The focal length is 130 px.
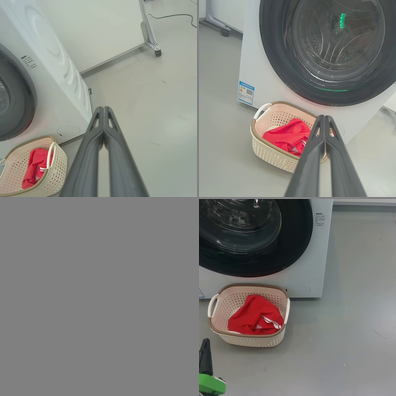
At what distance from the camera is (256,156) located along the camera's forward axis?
0.49m

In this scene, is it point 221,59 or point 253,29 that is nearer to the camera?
point 253,29

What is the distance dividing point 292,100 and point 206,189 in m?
0.38

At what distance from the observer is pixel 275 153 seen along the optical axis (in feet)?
1.37

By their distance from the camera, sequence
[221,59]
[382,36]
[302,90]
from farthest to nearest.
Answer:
[221,59] → [302,90] → [382,36]

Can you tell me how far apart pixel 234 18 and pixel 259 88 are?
2.304ft

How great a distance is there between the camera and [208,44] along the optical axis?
0.89m

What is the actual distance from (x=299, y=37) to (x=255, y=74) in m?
0.23

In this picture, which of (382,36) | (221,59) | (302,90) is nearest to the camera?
(382,36)

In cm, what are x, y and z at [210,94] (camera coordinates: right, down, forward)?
(-35.5, -1.7, 61.8)

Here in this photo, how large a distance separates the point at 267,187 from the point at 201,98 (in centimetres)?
41.8

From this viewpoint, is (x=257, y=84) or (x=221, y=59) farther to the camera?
(x=221, y=59)

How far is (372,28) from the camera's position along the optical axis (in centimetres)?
38.4

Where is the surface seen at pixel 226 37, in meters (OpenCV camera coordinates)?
(-0.500, -0.438, 1.062)

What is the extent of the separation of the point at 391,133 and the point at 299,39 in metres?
1.01

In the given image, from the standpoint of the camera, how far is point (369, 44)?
40.6 cm

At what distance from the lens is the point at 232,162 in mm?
452

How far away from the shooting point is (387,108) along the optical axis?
3.633 ft

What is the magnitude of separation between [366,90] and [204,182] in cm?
55.2

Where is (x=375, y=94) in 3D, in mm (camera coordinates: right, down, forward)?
(264, -16, 417)

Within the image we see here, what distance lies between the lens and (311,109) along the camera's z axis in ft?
1.88

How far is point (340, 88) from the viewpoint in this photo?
18.12 inches

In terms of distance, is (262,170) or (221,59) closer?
(262,170)
